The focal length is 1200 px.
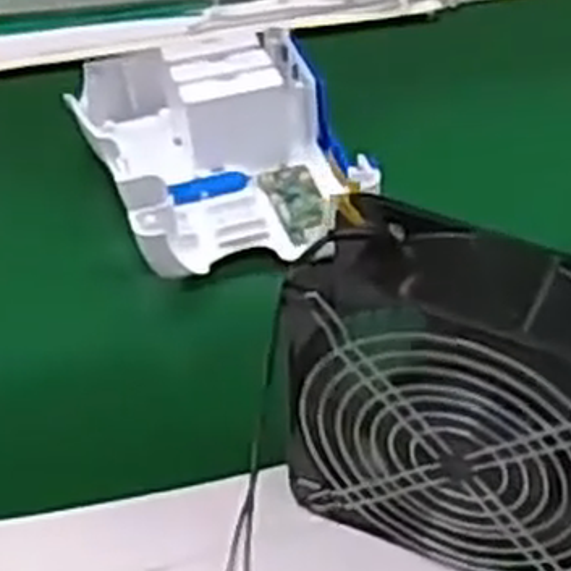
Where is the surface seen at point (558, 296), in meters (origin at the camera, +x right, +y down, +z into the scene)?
(0.104, 0.004, 0.449)

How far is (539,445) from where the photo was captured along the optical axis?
443mm

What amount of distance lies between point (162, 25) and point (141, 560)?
1.522ft

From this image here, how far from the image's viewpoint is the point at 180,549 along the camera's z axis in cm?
51.1

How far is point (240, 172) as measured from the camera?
0.707 metres

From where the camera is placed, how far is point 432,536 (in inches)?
19.54

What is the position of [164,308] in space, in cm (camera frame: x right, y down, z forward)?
(-6.8, 1.3, 69.1)

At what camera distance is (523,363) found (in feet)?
1.382

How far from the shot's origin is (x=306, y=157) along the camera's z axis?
731mm

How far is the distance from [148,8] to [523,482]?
54.3 centimetres

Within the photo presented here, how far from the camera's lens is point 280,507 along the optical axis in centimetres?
53.2

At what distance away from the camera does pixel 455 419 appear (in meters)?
0.456

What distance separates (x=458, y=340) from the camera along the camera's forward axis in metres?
0.428

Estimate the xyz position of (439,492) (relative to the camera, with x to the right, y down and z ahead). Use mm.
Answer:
(63, 85, 484)
